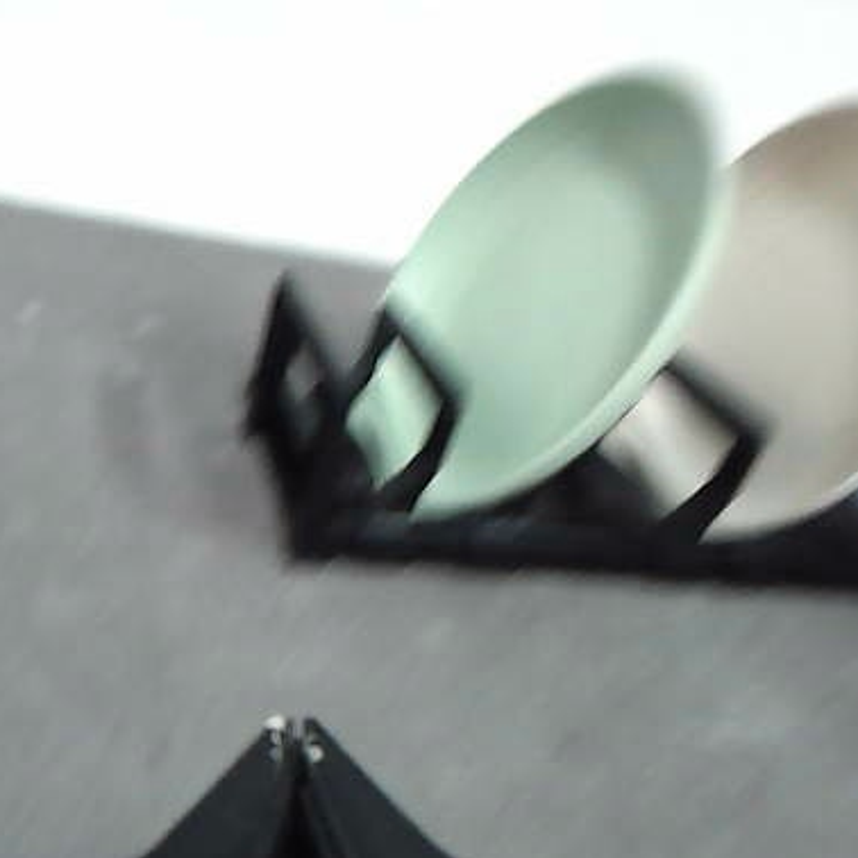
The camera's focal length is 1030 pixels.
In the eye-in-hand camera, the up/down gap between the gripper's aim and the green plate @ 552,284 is 20 millimetres up.
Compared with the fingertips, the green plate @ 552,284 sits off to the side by 115 millimetres right.
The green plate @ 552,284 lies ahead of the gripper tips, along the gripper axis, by 356 millimetres.
